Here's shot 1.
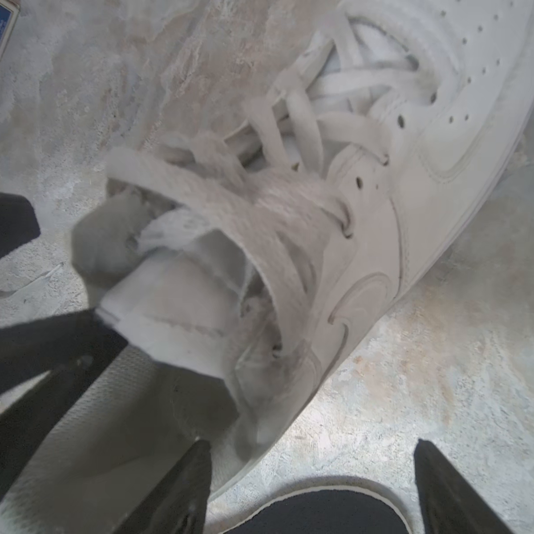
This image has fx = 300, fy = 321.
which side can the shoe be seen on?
right
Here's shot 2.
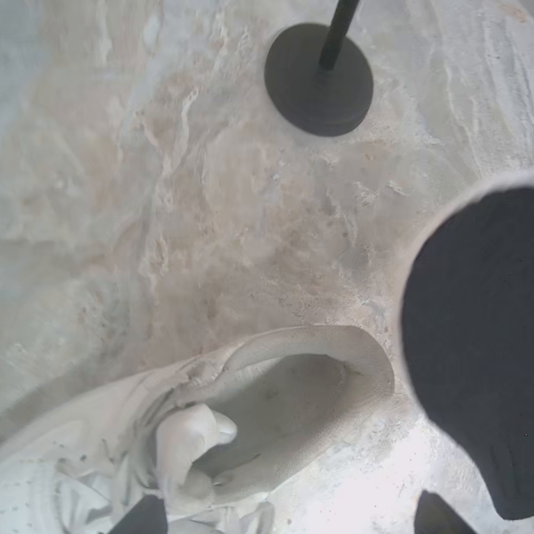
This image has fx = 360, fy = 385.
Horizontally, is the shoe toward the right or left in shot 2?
left
